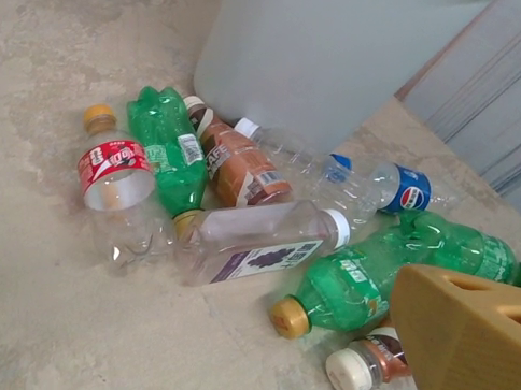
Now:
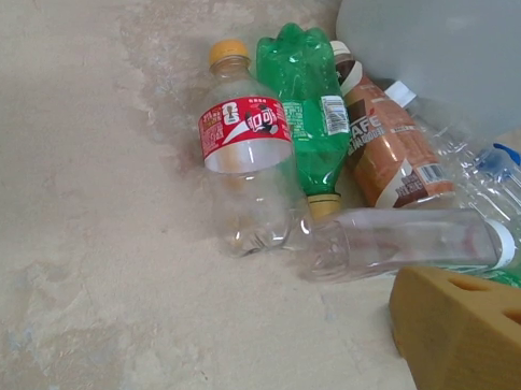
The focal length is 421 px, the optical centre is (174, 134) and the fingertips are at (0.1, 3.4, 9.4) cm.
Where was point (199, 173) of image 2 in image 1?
[85, 214]
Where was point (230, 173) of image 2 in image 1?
[111, 209]
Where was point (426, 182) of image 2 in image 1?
[264, 184]
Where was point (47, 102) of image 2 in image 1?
out of view
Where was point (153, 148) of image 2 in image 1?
[43, 200]
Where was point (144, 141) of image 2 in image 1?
[35, 195]
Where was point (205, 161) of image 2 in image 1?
[84, 201]
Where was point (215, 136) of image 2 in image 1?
[87, 177]
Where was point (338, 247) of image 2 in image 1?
[203, 248]
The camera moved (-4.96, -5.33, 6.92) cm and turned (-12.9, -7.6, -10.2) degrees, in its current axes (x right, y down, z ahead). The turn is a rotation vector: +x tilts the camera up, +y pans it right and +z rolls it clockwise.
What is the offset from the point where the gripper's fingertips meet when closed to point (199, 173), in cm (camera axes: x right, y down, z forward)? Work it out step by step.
Match in image 1: (85, 214)
Lens distortion: small
Without the rotation = (85, 214) rotated by (12.9, 7.6, 10.2) degrees = (139, 106)
Shift in y = 106 - 173 = -67 px
Pixels from centre = 106 - 134 = -28 px
Depth = (focal length · move down - pixels from centre · move ahead) / shift = (421 · (-5.33) - (-28) · 6.92) / (-67) = (-2243.93 - (-193.76)) / (-67) = -2050.17 / (-67) = 30.6 cm
Right of the camera = (x - centre x) · depth / focal length = (199 - 174) · 30.6 / 421 = 1.8 cm
Down from the camera = (y - centre y) · depth / focal length = (173 - 134) · 30.6 / 421 = 2.8 cm
Offset = (right, down, depth) - fingertips = (1.8, 2.8, 30.6) - (0.1, 3.4, 9.4) = (1.7, -0.6, 21.2) cm
Is that point where the fingertips would close? no
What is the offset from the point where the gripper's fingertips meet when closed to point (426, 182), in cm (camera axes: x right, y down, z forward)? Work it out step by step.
Match in image 1: (264, 184)
Lens distortion: small
Without the rotation = (264, 184) rotated by (12.9, 7.6, 10.2) degrees = (321, 110)
Shift in x = 321 - 426 = -105 px
Pixels from centre = 321 - 174 = 147 px
Depth = (focal length · move right - pixels from centre · move ahead) / shift = (421 · (-4.96) - 147 · 6.92) / (-105) = (-2088.16 - 1017.24) / (-105) = -3105.4 / (-105) = 29.6 cm
Right of the camera ≈ 18.0 cm
Down from the camera ≈ 3.4 cm
Offset = (right, down, depth) - fingertips = (18.0, 3.4, 29.6) - (0.1, 3.4, 9.4) = (17.9, 0.0, 20.2) cm
Is that point where the fingertips would close? no
